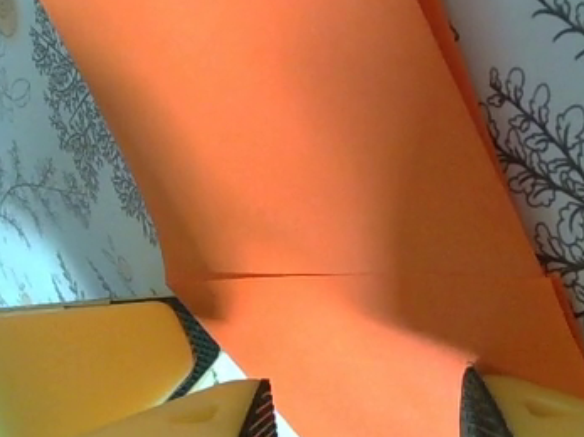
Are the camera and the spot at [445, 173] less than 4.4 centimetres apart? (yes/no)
No
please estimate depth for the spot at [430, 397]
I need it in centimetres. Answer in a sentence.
The spot at [430, 397] lies at roughly 10.1 centimetres from the camera.
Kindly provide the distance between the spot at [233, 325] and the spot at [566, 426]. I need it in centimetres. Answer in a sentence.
The spot at [566, 426] lies at a distance from the spot at [233, 325] of about 8.0 centimetres.
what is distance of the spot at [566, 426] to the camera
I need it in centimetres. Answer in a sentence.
The camera sees the spot at [566, 426] at a depth of 7.3 centimetres.
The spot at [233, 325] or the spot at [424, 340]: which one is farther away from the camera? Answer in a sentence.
Of the spot at [233, 325] and the spot at [424, 340], the more distant from the viewpoint is the spot at [233, 325].
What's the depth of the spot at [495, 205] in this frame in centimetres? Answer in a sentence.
From the lens, the spot at [495, 205] is about 7.9 centimetres away.
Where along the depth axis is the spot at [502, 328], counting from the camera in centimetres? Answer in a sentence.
The camera is separated from the spot at [502, 328] by 8.5 centimetres.
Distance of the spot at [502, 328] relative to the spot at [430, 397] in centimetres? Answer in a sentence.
The spot at [430, 397] and the spot at [502, 328] are 2.1 centimetres apart.
